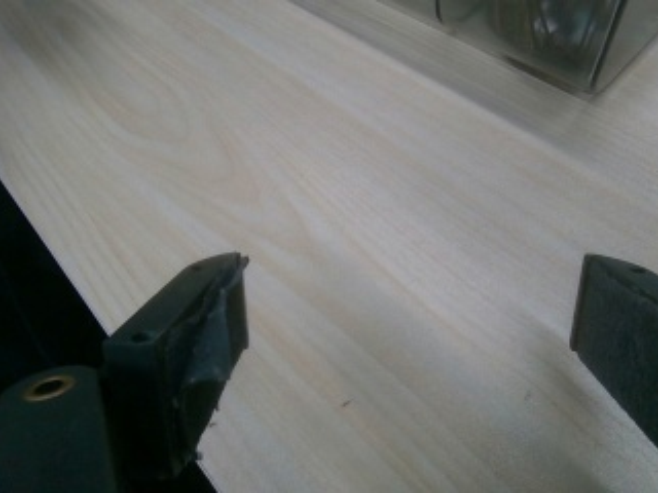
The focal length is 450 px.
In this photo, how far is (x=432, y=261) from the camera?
129 mm

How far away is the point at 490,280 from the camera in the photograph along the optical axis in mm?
123

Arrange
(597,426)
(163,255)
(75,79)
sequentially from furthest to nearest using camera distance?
1. (75,79)
2. (163,255)
3. (597,426)

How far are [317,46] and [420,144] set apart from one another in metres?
0.069

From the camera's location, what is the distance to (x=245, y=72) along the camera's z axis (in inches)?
7.37

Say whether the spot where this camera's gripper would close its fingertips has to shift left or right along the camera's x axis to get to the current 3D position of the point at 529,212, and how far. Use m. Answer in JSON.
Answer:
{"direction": "right", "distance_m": 0.041}

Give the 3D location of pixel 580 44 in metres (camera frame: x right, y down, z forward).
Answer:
(0.071, -0.058, 0.120)

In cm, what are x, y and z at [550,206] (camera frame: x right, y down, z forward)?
(6.6, -1.2, 12.7)

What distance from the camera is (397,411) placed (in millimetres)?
114

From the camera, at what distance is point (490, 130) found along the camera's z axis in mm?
145

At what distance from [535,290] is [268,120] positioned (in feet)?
0.371

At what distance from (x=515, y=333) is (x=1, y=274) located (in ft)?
0.849

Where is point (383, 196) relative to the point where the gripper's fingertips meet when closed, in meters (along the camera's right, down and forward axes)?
(-0.001, -0.023, 0.033)

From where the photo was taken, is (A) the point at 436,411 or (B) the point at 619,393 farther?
(A) the point at 436,411

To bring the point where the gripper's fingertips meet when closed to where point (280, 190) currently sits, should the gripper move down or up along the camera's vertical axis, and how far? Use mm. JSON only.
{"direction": "up", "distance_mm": 26}

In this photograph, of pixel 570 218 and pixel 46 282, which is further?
pixel 46 282

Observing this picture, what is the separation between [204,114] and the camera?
18.2 cm

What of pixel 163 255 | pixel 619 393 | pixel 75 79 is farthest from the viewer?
pixel 75 79

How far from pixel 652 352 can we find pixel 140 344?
0.258ft

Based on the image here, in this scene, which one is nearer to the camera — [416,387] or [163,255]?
[416,387]

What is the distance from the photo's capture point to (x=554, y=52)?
0.431 feet

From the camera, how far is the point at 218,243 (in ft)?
0.499

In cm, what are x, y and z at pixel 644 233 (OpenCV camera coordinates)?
(8.8, -0.4, 11.7)

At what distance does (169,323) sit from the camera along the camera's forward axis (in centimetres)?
6.9

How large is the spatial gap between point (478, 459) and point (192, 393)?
0.071 m

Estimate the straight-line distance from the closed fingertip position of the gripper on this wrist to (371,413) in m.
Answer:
0.038

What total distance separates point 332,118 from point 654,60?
0.112 meters
